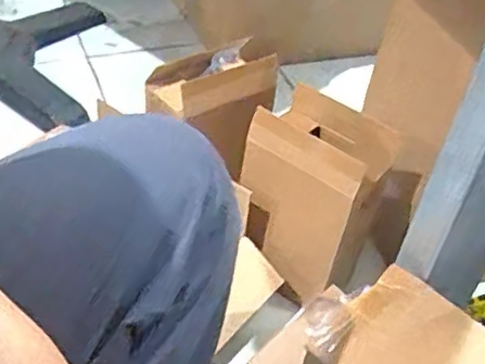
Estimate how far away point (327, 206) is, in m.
0.854
